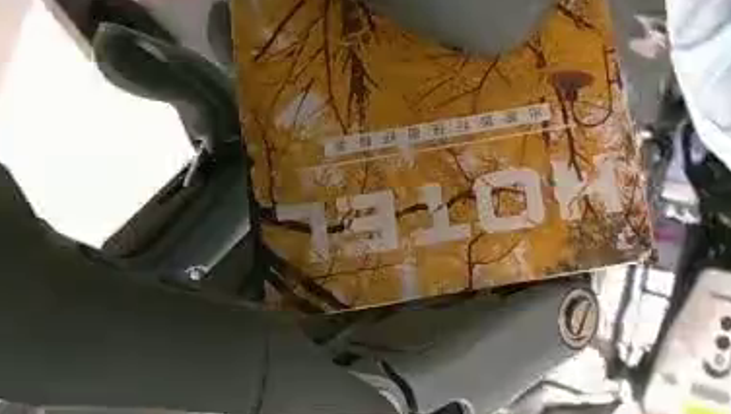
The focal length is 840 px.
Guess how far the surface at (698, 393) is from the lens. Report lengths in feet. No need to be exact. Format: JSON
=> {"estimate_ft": 6}
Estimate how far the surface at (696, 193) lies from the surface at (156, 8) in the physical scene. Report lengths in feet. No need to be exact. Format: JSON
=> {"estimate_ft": 4}
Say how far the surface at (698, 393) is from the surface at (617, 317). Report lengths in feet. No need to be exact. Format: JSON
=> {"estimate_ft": 1}
